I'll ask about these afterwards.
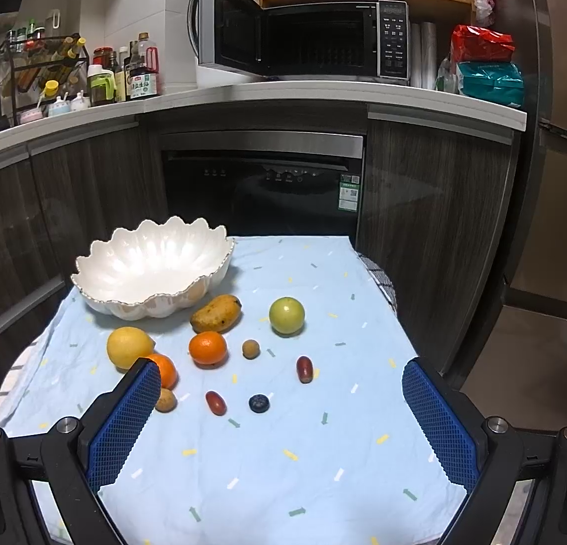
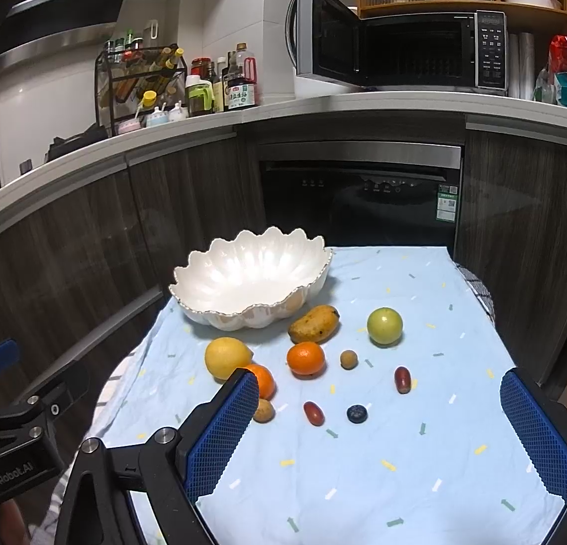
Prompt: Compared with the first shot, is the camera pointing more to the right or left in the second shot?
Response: left

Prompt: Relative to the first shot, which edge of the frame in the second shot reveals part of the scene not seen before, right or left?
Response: left

